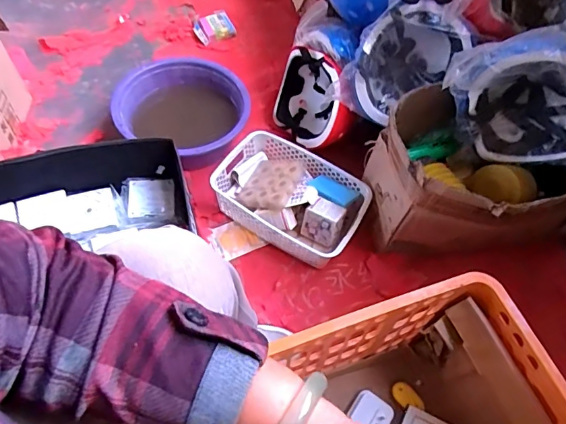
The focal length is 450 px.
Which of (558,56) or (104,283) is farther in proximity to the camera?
(558,56)

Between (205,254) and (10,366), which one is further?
(205,254)

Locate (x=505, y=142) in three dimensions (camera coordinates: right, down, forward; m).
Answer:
(0.401, -0.126, 0.805)

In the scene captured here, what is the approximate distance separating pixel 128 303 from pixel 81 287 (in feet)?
0.108

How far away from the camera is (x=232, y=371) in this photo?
281 millimetres

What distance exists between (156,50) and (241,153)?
1.691ft

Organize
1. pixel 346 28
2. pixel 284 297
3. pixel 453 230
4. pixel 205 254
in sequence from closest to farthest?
pixel 205 254 < pixel 453 230 < pixel 284 297 < pixel 346 28

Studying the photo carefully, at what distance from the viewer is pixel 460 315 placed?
0.619m

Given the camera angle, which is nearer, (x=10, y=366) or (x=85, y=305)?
(x=10, y=366)

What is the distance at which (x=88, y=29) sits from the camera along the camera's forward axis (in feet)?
4.169

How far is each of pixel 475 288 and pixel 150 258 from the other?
16.93 inches

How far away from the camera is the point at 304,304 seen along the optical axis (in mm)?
855

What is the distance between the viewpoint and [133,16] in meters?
1.330

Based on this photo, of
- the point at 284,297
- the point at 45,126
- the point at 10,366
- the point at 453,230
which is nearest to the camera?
the point at 10,366

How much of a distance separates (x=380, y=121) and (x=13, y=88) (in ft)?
2.741

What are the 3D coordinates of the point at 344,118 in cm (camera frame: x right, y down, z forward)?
(13.0, -19.8, 94.1)

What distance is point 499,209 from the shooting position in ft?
2.210

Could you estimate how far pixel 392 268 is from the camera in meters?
0.908

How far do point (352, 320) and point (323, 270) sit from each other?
34.6 centimetres

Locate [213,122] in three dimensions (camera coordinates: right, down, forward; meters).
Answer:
(-0.171, -0.221, 1.103)

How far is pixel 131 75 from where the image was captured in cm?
103.0

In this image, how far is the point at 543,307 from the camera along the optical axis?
92.2cm

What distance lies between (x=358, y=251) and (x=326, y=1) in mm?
531
